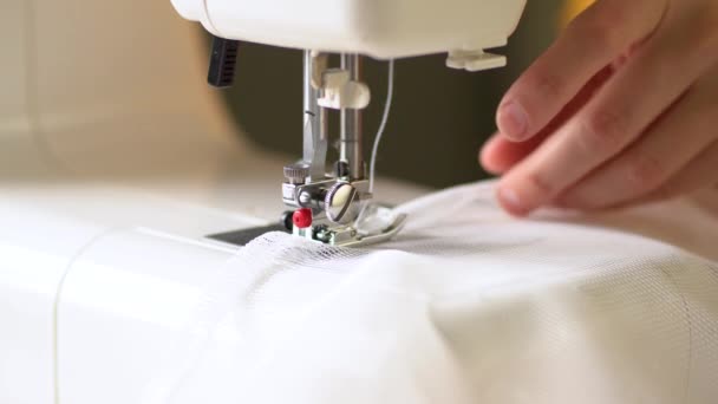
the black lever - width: 0.009 m
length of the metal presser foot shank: 0.058 m
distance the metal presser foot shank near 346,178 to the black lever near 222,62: 0.053 m
